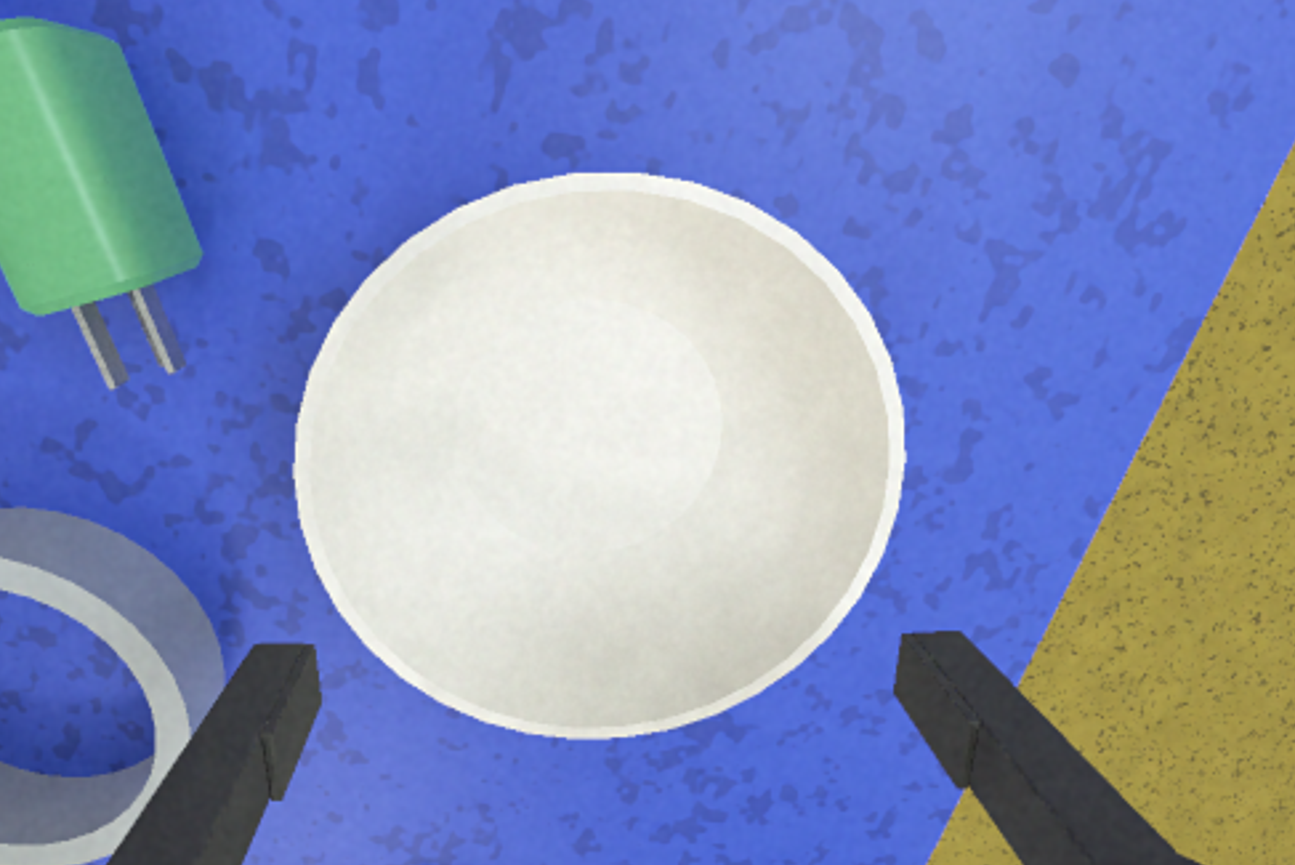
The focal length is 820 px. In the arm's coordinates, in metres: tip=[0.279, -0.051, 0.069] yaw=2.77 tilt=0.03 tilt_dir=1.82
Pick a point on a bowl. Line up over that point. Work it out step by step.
Bowl: pixel (599, 456)
Going straight down, the gripper lands at: (583, 512)
Offset right in the picture ~ 0.005 m
Offset up in the picture ~ 0.015 m
Picture right, in the arm's axes = (cos(yaw), sin(yaw)) = (cos(2.77), sin(2.77)) = (-0.932, 0.363)
Picture up, in the arm's axes = (-sin(yaw), cos(yaw)) = (-0.363, -0.932)
Move = offset right * picture right + offset up * picture up = 0.005 * (-0.932, 0.363) + 0.015 * (-0.363, -0.932) = (-0.010, -0.012) m
Target = tip + move = (0.279, -0.051) + (-0.010, -0.012) = (0.269, -0.063) m
Length of the move = sqrt((-0.010)**2 + (-0.012)**2) = 0.016 m
Lined up to begin with (within 0.02 m)? 0.016 < 0.02, so yes
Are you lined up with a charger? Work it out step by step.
Charger: pixel (59, 171)
Going straight down, the gripper lands at: (583, 512)
Offset right in the picture ~ -0.092 m
Offset up in the picture ~ 0.083 m
Picture right, in the arm's axes = (cos(yaw), sin(yaw)) = (cos(2.77), sin(2.77)) = (-0.932, 0.363)
Picture up, in the arm's axes = (-sin(yaw), cos(yaw)) = (-0.363, -0.932)
Move = offset right * picture right + offset up * picture up = -0.092 * (-0.932, 0.363) + 0.083 * (-0.363, -0.932) = (0.056, -0.111) m
Target = tip + move = (0.279, -0.051) + (0.056, -0.111) = (0.335, -0.162) m
Length of the move = sqrt(0.056**2 + (-0.111)**2) = 0.124 m
Lined up (within 0.02 m)? 0.124 >= 0.02, so no
